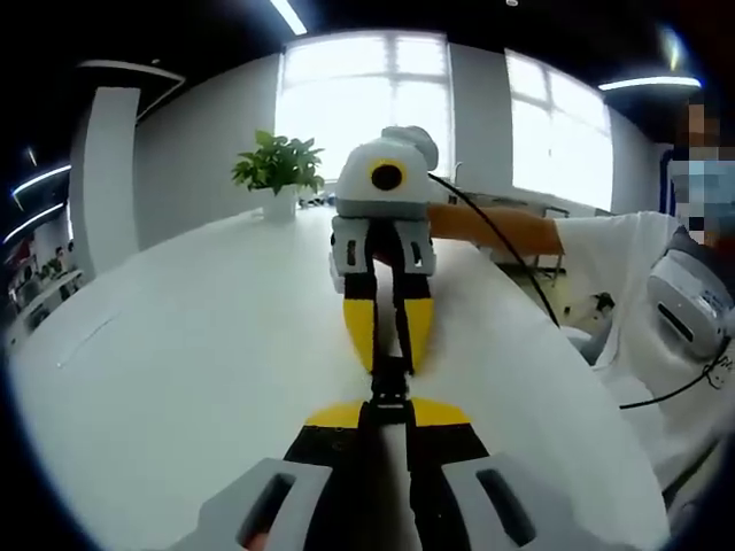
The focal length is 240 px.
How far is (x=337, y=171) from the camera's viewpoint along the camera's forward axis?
2111 millimetres

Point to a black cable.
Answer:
[527, 271]

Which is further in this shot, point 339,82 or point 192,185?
point 192,185

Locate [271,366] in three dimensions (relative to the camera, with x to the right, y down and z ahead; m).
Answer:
(-0.076, 0.055, 0.155)

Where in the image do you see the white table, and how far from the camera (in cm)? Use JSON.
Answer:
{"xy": [172, 344], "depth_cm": 16.4}

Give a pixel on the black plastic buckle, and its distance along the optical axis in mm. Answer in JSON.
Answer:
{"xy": [388, 385], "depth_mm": 137}

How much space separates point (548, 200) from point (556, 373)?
273.1cm

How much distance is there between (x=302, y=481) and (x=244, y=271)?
34.6 centimetres

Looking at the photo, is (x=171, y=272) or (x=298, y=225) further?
(x=298, y=225)

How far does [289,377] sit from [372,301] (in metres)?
0.077

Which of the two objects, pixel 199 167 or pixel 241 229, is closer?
pixel 241 229

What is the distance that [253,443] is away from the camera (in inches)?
3.84

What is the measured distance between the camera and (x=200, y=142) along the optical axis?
1.807 meters

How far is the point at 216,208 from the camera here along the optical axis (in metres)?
2.159

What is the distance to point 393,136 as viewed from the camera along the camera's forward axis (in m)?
0.188

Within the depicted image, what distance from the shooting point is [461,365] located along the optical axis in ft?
0.508

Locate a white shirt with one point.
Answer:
(643, 287)

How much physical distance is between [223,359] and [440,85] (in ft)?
8.692

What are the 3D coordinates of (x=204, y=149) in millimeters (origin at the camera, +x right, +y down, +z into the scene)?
(-1933, -1559, 1849)

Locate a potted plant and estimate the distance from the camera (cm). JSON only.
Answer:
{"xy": [276, 172], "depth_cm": 73.7}

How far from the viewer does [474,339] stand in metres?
0.181

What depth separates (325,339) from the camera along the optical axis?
0.610 feet
